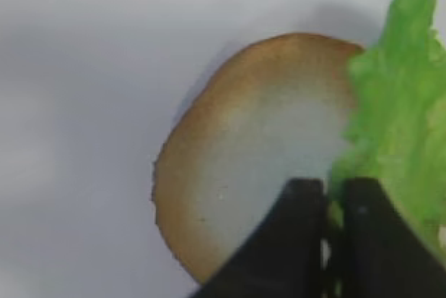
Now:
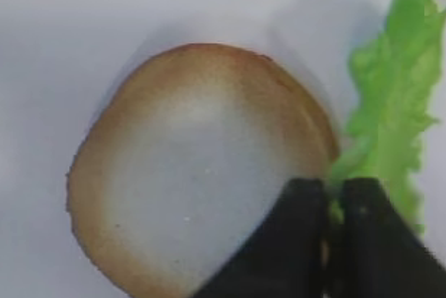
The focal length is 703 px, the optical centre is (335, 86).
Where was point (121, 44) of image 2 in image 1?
[215, 30]
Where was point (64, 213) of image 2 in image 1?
[148, 203]
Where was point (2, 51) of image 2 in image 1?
[92, 32]
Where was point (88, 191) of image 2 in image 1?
[175, 181]
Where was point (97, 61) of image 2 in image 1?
[189, 47]
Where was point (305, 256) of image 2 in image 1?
on the gripper
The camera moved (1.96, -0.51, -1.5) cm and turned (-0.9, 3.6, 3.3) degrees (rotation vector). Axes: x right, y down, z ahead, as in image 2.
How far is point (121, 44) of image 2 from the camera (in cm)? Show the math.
Match in image 1: (215, 30)
Lens distortion: small
Without the rotation = (215, 30) rotated by (0.9, -3.6, -3.3) degrees = (165, 26)
Parallax in x = 165 - 121 = 44 px
Pixels from centre = 165 - 335 = -170 px
Depth = (focal length × move right - pixels from centre × move ahead) / parallax = (703 × 1.96 - (-170) × (-1.5)) / 44 = (1377.88 - 255) / 44 = 1122.88 / 44 = 25.5 cm
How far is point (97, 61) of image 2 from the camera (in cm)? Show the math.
Match in image 1: (189, 47)
Lens distortion: small
Without the rotation = (189, 47) rotated by (0.9, -3.6, -3.3) degrees = (140, 45)
Parallax in x = 140 - 97 = 43 px
Pixels from centre = 140 - 335 = -195 px
Depth = (focal length × move right - pixels from centre × move ahead) / parallax = (703 × 1.96 - (-195) × (-1.5)) / 43 = (1377.88 - 292.5) / 43 = 1085.38 / 43 = 25.2 cm
